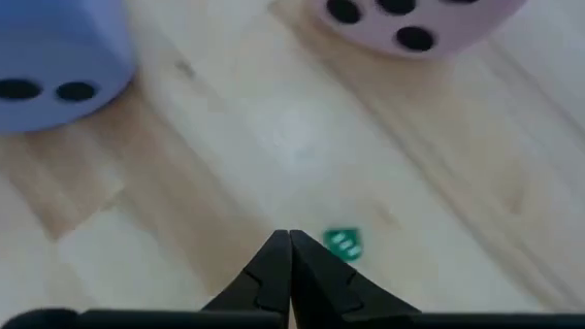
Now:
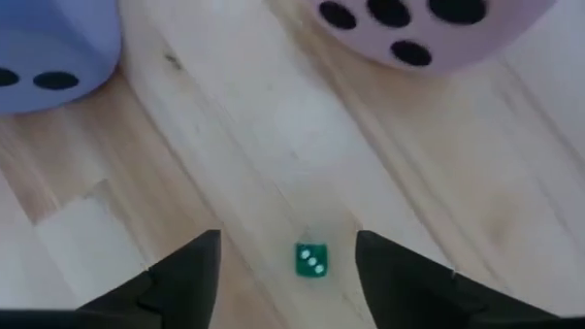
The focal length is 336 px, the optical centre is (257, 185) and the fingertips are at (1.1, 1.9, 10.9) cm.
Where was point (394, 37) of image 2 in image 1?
[399, 24]
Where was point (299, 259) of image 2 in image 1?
[332, 244]
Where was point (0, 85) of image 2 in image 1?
[22, 98]
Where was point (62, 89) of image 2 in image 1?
[81, 100]
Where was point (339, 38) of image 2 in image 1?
[344, 32]
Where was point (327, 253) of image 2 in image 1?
[361, 235]
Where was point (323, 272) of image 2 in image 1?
[358, 253]
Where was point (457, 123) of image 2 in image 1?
[461, 103]
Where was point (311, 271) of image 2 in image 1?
[345, 254]
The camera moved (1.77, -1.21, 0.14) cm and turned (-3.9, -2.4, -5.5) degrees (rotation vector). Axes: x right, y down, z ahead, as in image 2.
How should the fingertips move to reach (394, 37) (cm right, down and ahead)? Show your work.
Match in image 1: (399, 24)
Lens distortion: small
Corrected for the turn = (399, 24) rotated by (3.9, 2.4, 5.5) degrees = (438, 7)
Parallax in x = 438 - 394 = 44 px
Pixels from centre = 438 - 257 = 181 px
Depth = (focal length * move right - pixels from centre * move ahead) / parallax = (336 * 1.77 - 181 * 0.14) / 44 = (594.72 - 25.34) / 44 = 569.38 / 44 = 12.9 cm
Right of the camera = (x - centre x) * depth / focal length = (394 - 257) * 12.9 / 336 = 5.3 cm
Down from the camera = (y - centre y) * depth / focal length = (37 - 185) * 12.9 / 336 = -5.7 cm
Offset = (right, down, depth) - fingertips = (5.3, -5.7, 12.9) - (1.1, 1.9, 10.9) = (4.2, -7.6, 2.0) cm
If I closed now, would that point be between the fingertips? no
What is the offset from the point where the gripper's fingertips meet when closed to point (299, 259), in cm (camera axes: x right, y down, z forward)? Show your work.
Match in image 1: (332, 244)
Lens distortion: small
Corrected for the turn = (332, 244) rotated by (3.9, 2.4, 5.5) degrees = (341, 229)
Parallax in x = 341 - 299 = 42 px
Pixels from centre = 341 - 257 = 84 px
Depth = (focal length * move right - pixels from centre * move ahead) / parallax = (336 * 1.77 - 84 * 0.14) / 42 = (594.72 - 11.76) / 42 = 582.96 / 42 = 13.9 cm
Right of the camera = (x - centre x) * depth / focal length = (299 - 257) * 13.9 / 336 = 1.7 cm
Down from the camera = (y - centre y) * depth / focal length = (259 - 185) * 13.9 / 336 = 3.1 cm
Offset = (right, down, depth) - fingertips = (1.7, 3.1, 13.9) - (1.1, 1.9, 10.9) = (0.6, 1.2, 3.0) cm
If I closed now, would that point be between the fingertips? no
